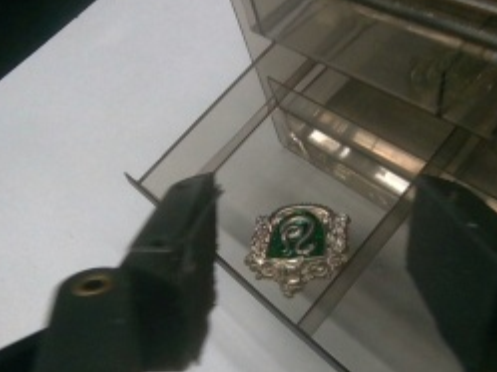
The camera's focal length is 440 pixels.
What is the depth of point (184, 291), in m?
0.071
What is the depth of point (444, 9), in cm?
9.9
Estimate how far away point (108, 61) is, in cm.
30.1
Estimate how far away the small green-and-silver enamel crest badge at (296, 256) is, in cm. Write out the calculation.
Physical size ≈ 3.1 cm
Endpoints: (294, 293), (299, 205)
Apparent size = √((299 − 294)² + (293 − 205)²) = 88 px
Depth = focal length × physical size ÷ apparent size = 440 × 3.1 ÷ 88 = 15.5 cm
